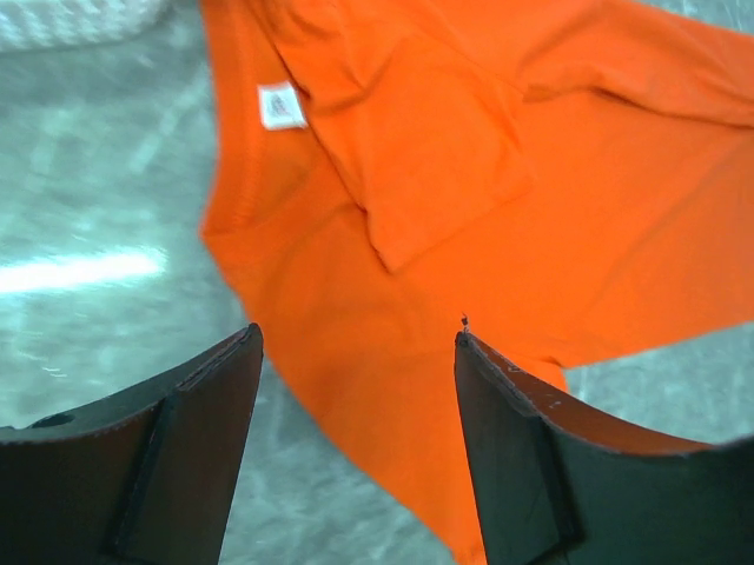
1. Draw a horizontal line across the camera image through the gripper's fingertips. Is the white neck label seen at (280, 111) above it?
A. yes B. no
A
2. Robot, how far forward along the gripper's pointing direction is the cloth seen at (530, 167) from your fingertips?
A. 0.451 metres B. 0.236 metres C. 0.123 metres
B
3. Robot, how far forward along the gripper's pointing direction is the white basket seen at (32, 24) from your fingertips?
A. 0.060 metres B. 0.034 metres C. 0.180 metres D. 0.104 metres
C
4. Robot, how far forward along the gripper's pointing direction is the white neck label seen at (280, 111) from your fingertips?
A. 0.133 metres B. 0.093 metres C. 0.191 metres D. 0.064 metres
C
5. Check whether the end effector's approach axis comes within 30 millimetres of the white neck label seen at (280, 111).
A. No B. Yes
A
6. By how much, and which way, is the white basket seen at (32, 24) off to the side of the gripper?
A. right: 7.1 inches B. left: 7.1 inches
B
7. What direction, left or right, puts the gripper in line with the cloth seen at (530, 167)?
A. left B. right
B
